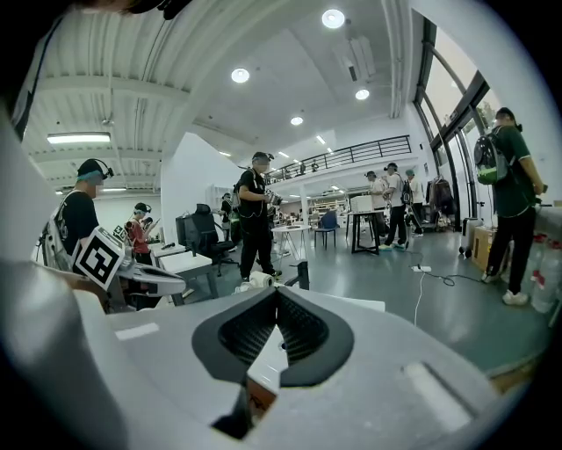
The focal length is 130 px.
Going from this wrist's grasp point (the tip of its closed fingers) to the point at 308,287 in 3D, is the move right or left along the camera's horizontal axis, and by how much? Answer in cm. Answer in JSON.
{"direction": "right", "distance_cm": 12.1}

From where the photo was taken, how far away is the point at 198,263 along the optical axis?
1.069 meters

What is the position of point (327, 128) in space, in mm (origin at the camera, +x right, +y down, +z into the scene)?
(2228, -4375, 5259)

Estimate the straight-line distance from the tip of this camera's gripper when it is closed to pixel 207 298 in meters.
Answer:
1.328

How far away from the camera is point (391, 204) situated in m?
1.973

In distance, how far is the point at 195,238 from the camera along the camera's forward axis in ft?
6.782

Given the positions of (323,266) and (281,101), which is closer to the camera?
(323,266)

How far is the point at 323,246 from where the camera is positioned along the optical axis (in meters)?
2.889

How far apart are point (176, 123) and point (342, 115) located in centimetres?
626.3

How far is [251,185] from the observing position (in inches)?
56.11

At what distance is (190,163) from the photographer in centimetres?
286.2

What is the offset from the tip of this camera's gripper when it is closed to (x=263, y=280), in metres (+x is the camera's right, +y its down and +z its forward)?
(-0.066, 0.220, 0.480)

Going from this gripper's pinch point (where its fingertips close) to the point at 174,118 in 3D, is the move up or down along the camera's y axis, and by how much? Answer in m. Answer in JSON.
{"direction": "up", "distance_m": 1.620}

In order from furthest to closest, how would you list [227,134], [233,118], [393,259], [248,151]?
[248,151] > [227,134] > [233,118] > [393,259]

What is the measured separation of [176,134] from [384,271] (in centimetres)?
356.7

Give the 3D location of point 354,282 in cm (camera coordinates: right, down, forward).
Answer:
(84.2, 67.8, 130.1)

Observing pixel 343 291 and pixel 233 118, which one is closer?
pixel 343 291

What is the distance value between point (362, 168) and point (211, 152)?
553.9 cm

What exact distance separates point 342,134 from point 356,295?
662.5 cm

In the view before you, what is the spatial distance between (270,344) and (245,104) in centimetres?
659.8

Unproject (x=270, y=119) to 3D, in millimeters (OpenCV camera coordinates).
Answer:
(-440, -4790, 5304)

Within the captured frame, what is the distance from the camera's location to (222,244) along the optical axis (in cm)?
201.1

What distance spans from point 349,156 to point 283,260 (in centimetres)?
534.8

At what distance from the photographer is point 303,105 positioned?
4.453 metres

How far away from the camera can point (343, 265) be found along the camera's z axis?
1.765 m

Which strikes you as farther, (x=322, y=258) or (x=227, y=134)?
(x=227, y=134)

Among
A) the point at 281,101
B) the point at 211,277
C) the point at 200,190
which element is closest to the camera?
the point at 211,277
